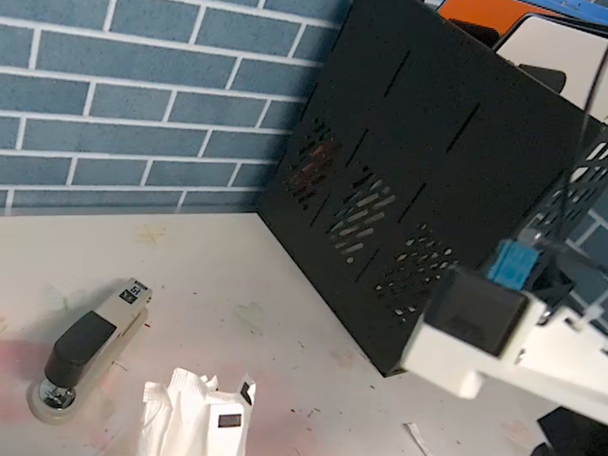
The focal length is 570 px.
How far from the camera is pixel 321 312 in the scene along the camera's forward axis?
64.3 cm

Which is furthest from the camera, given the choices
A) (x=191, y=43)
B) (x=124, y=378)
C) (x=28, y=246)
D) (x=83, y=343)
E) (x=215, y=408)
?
(x=191, y=43)

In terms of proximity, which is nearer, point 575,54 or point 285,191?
point 575,54

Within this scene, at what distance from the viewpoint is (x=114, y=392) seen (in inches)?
17.10

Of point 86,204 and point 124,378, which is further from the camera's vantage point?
point 86,204

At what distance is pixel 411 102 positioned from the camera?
58.2cm

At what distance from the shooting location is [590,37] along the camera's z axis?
1.863 ft

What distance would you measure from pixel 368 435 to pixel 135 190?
34.5 centimetres

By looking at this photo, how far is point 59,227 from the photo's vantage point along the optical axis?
0.537 meters

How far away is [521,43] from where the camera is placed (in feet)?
1.782

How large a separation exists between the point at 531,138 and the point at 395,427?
0.259 m

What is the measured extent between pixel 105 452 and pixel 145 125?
1.082 ft

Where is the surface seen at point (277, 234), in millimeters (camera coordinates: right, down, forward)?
(-38, 10, 716)

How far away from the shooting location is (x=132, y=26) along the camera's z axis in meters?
0.521

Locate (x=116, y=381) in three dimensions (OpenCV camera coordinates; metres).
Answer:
(-0.153, 0.119, 0.443)

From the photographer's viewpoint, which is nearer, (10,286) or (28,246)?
(10,286)

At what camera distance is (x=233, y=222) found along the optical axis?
0.689 m

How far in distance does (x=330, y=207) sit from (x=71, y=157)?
283 millimetres

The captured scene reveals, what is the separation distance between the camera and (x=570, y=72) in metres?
0.588

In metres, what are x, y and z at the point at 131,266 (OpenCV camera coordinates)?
(-0.172, 0.037, 0.549)

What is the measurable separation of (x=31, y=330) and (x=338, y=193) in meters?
0.351

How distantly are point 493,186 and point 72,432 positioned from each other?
0.388 metres

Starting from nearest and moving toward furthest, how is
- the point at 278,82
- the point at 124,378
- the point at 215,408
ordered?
the point at 215,408 < the point at 124,378 < the point at 278,82
